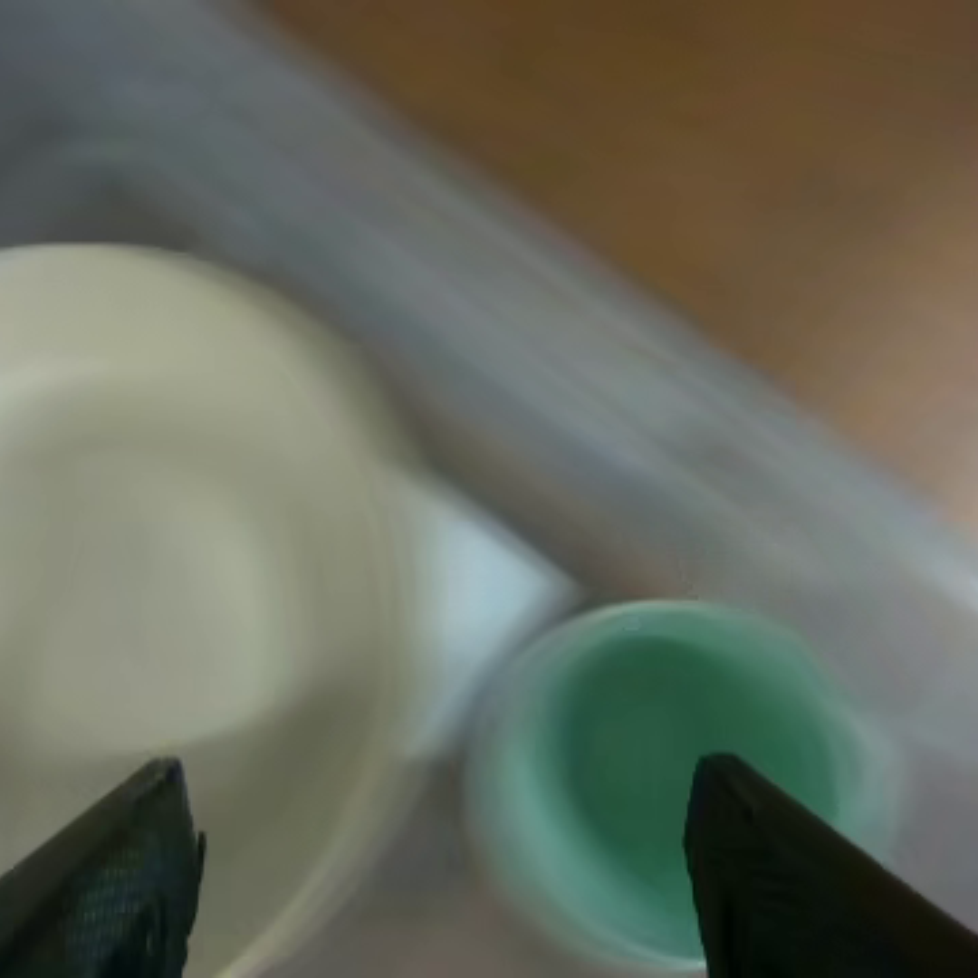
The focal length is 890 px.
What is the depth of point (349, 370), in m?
0.305
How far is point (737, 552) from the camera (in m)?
0.289
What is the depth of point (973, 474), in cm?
28.6
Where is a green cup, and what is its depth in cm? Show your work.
Pixel: (656, 683)
Edge pixels: (498, 881), (819, 673)
Apparent size = sqrt((819 - 498)^2 + (881 - 673)^2) = 382 px
Real size: about 12.1 cm
Depth = focal length * real size / apparent size = 890 * 12.1 / 382 = 28.2 cm
